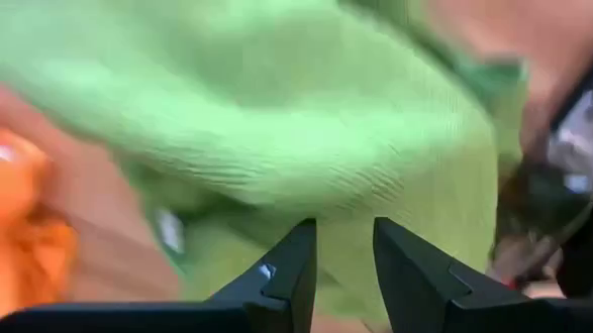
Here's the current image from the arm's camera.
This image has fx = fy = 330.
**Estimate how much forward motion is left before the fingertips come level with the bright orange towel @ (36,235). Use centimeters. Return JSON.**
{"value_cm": 18.0}

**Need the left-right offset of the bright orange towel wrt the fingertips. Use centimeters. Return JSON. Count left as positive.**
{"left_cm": 28.6}

